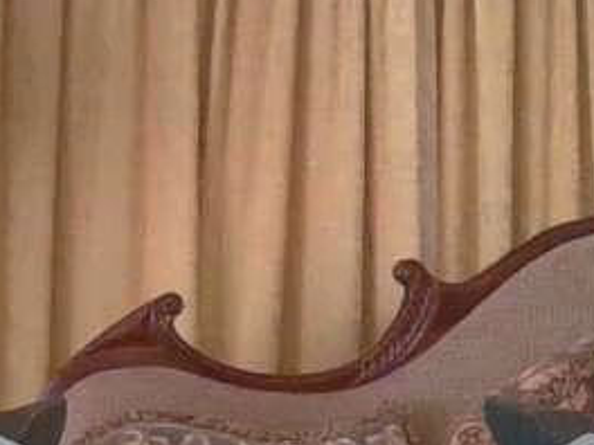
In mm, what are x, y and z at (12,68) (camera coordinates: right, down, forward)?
(-806, -435, 2443)

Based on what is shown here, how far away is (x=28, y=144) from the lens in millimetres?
2452

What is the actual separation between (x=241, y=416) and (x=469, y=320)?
0.58m

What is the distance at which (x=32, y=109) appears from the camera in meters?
2.45

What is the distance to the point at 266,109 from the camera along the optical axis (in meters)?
2.55

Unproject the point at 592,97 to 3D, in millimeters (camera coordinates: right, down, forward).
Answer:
(895, -381, 2762)

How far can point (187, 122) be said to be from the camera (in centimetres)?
248.4

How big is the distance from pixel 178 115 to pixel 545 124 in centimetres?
111.6

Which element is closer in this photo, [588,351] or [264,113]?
[588,351]

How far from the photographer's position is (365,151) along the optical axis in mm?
2592

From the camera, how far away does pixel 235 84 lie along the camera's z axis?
2.58 m

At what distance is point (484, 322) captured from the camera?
2085 mm

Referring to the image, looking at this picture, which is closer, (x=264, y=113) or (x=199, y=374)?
(x=199, y=374)

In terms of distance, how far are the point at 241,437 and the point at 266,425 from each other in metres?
0.10

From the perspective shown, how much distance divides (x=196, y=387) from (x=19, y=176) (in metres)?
0.90

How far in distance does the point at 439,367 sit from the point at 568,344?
0.28 m

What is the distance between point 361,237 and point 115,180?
0.72 meters

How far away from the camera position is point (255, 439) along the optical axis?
70.76 inches

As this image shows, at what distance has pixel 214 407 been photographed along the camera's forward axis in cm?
190.2

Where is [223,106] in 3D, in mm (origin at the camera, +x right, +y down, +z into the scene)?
(-217, -337, 2569)
